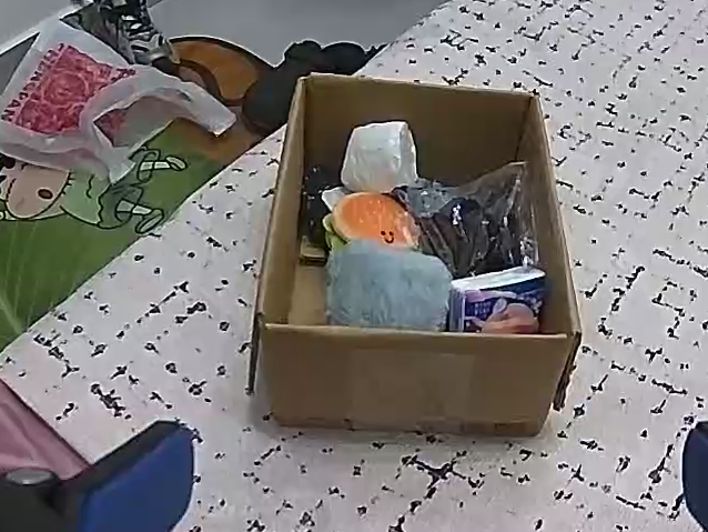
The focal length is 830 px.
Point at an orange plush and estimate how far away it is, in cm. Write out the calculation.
Position in the image: (375, 217)
Edge pixels: (329, 215), (415, 222)
Span in the image = sqrt((415 - 329)^2 + (222 - 215)^2) = 86 px
Physical span ≈ 5.2 cm
Distance = focal length * physical span / span in the image = 830 * 5.2 / 86 = 50.2 cm
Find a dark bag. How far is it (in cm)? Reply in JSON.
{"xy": [482, 220], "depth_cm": 46.4}
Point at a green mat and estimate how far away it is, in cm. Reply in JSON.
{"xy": [27, 226], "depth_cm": 108.6}
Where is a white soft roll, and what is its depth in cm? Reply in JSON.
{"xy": [381, 153], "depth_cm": 49.6}
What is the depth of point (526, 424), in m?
0.442
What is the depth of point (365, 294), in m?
0.396
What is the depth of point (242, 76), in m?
1.394
